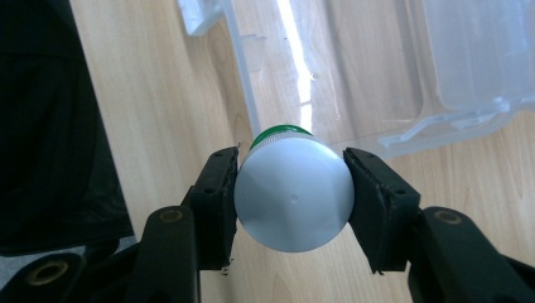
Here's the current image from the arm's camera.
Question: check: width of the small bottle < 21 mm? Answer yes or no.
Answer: No

